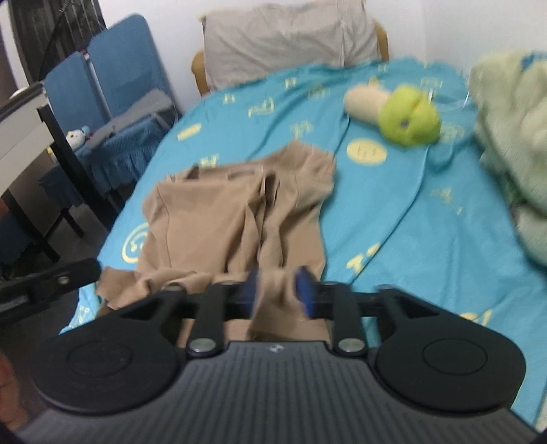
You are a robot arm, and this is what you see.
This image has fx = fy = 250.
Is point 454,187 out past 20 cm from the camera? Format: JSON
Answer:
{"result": true}
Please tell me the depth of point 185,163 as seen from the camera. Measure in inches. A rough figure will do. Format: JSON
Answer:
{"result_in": 19}
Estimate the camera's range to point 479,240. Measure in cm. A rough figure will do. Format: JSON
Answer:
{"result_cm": 23}
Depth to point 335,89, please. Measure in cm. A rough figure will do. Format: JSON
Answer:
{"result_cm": 61}
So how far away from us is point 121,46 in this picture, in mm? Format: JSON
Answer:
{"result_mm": 864}
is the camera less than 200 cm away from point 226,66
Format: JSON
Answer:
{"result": true}
